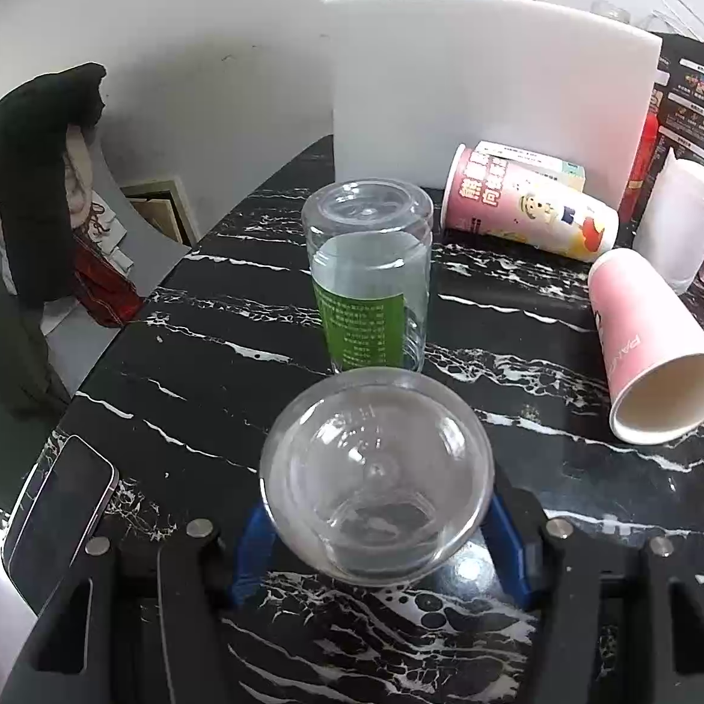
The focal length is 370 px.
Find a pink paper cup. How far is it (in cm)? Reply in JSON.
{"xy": [669, 377], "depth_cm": 20.0}
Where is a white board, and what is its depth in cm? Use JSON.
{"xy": [432, 71], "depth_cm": 31.8}
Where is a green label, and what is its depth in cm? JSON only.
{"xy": [365, 331], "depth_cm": 18.6}
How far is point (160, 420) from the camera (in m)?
0.24
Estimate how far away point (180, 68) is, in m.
0.55
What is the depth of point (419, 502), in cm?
8.2
